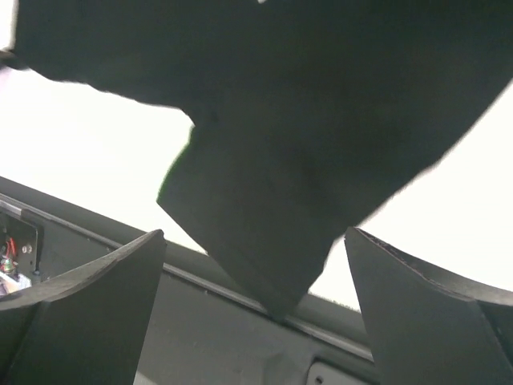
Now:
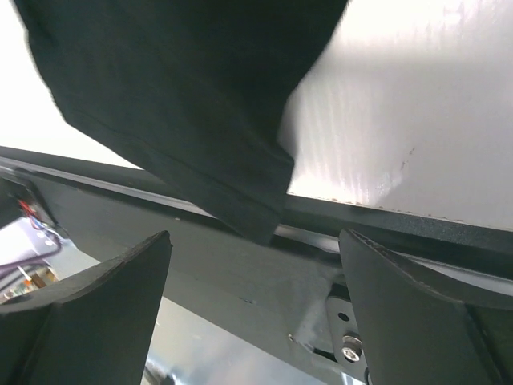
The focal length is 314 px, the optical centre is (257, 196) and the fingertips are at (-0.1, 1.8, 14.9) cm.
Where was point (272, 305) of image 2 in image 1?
[256, 376]
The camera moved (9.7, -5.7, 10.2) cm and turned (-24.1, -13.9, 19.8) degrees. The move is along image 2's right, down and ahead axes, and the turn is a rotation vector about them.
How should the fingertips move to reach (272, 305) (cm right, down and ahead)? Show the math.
Same point in image 1: (256, 376)
Lens distortion: small
Without the rotation = (256, 376) rotated by (24.1, 13.9, -19.8) degrees = (364, 212)
Parallax in y = 212 - 305 = -93 px
Pixels from centre = 212 - 196 = 16 px
Depth = (focal length * move down - pixels from centre * move ahead) / parallax = (314 * (-5.7) - 16 * 10.2) / (-93) = (-1789.8 - 163.2) / (-93) = -1953 / (-93) = 21.0 cm
Right of the camera = (x - centre x) * depth / focal length = (272 - 257) * 21.0 / 314 = 1.0 cm
Down from the camera = (y - centre y) * depth / focal length = (305 - 196) * 21.0 / 314 = 7.3 cm
Offset = (right, down, depth) - fingertips = (1.0, 7.3, 21.0) - (-0.1, 1.8, 14.9) = (1.1, 5.5, 6.1) cm
Between the fingers? no
